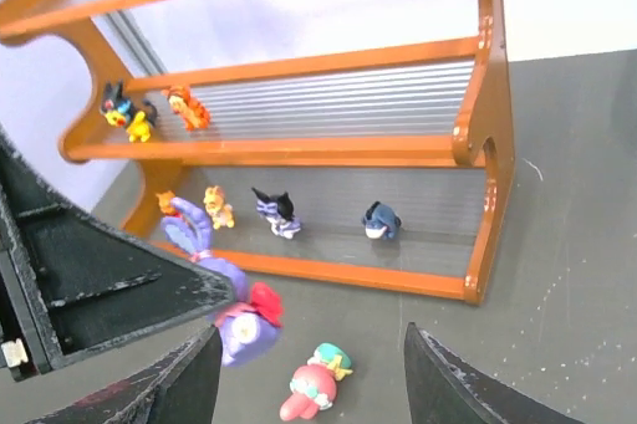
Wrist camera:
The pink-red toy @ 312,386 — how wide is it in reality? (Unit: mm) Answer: 43 mm
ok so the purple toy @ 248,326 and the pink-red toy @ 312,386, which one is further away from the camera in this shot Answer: the pink-red toy
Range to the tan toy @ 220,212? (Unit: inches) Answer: 23.8 in
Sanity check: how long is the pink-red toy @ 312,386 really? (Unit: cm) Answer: 7.0 cm
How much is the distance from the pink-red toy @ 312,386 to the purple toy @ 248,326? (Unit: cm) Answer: 20.8 cm
